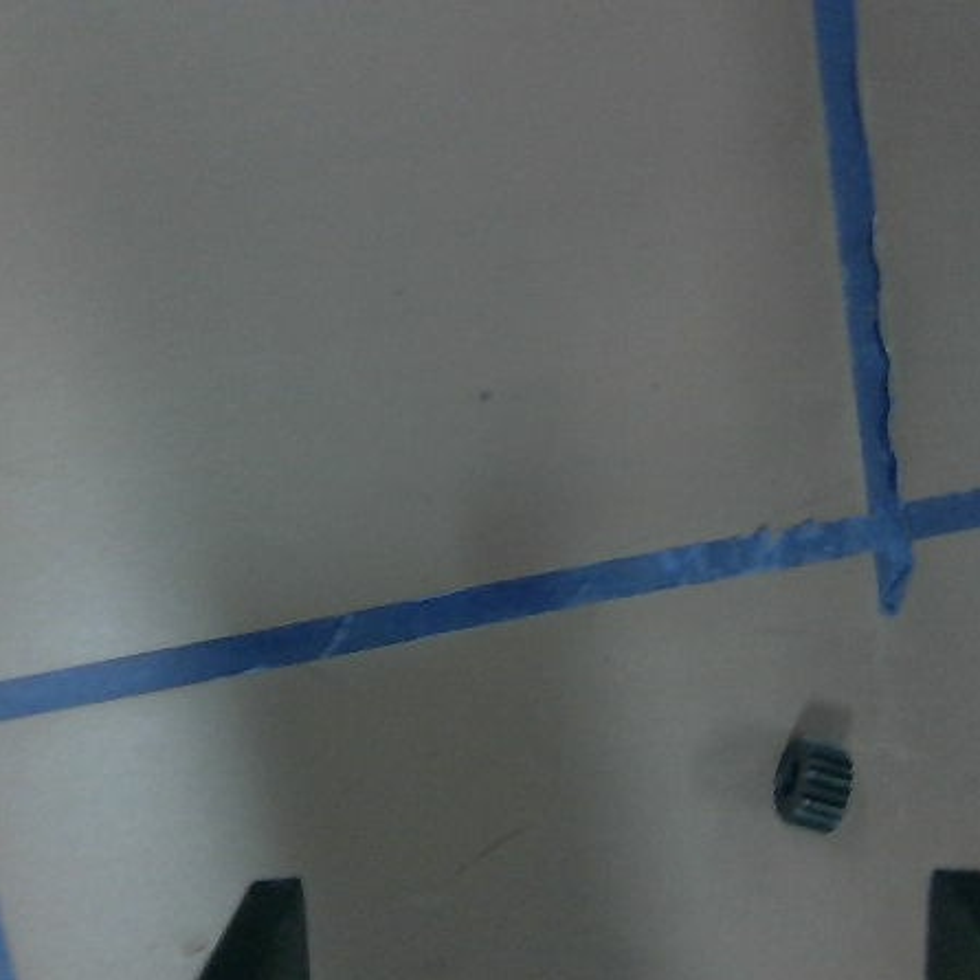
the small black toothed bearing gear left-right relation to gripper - right
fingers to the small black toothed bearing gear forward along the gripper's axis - 9.4 centimetres
